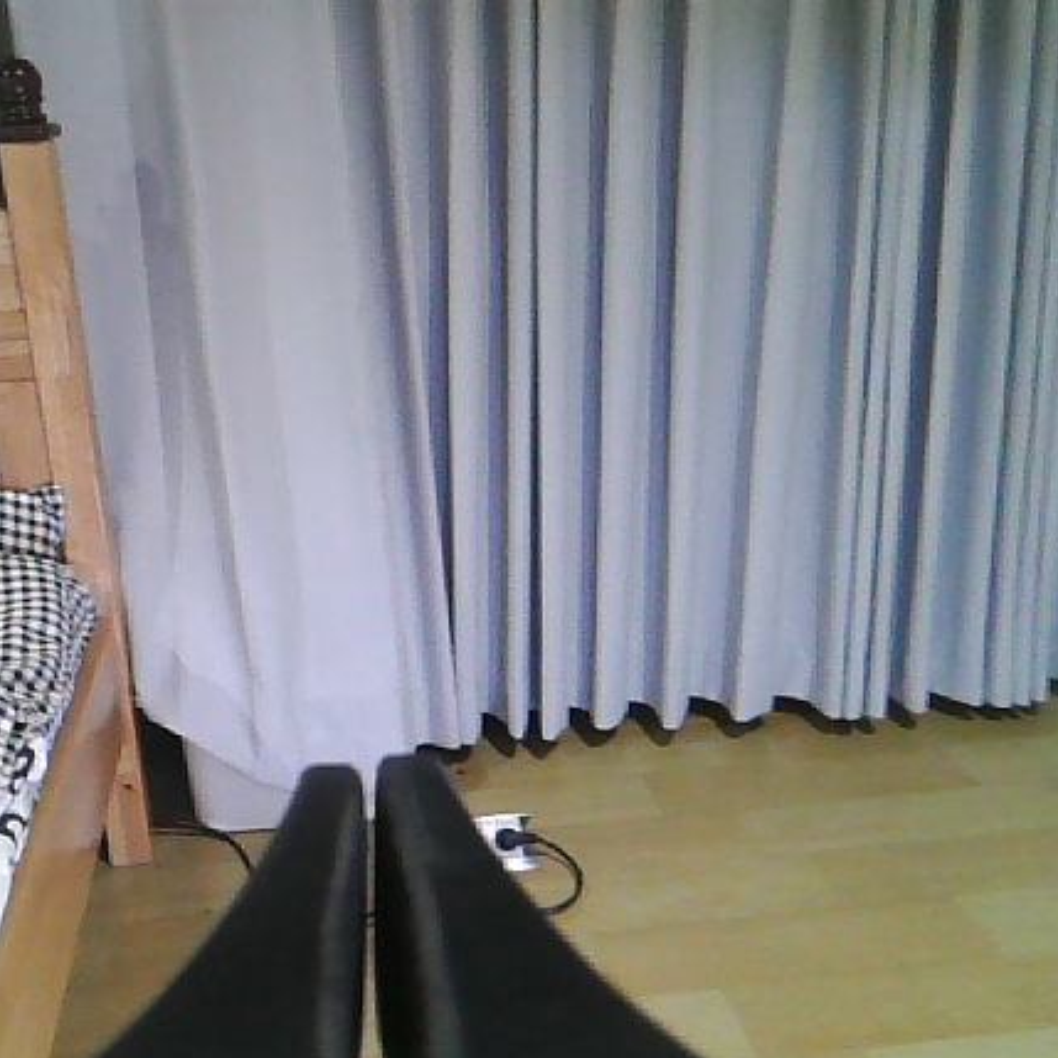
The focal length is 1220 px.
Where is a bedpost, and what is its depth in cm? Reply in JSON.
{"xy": [30, 171], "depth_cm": 151.5}
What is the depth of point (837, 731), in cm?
211.6
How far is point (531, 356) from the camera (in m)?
1.863
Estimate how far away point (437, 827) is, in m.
0.102
